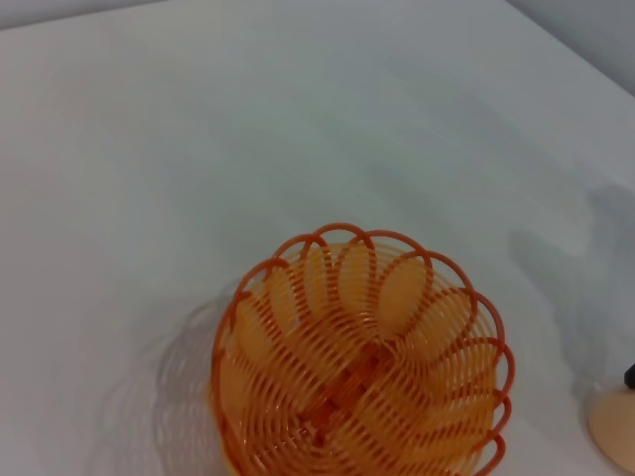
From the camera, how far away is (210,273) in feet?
1.175

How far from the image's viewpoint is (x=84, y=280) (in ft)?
1.056

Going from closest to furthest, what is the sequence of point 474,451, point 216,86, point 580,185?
point 474,451
point 216,86
point 580,185

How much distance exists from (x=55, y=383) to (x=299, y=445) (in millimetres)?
108

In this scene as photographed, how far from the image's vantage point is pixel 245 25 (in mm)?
545

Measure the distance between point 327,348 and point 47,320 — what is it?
0.435 feet

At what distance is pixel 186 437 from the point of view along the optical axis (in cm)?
29.2

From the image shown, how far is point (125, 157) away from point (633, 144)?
55.1 cm

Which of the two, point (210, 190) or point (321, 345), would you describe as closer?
point (321, 345)

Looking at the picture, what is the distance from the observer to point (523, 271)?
48.0 cm

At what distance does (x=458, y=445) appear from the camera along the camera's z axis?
1.001 ft

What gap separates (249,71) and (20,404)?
12.17 inches

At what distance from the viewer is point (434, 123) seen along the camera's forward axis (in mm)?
568

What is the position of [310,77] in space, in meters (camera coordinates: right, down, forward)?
(-0.006, -0.128, 0.533)

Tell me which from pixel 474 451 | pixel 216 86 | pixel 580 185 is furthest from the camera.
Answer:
pixel 580 185

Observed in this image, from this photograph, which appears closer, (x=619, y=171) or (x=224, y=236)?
(x=224, y=236)

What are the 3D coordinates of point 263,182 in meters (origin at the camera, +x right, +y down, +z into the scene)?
(-0.035, -0.036, 0.425)

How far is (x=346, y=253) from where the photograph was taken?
0.350 m

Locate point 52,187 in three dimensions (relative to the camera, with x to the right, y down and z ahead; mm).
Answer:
(-140, -27, 351)

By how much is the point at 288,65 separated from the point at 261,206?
0.170m

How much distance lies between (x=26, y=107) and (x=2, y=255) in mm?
109

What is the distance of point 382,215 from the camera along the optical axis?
1.488 feet

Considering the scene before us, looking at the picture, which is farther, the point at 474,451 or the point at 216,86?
the point at 216,86
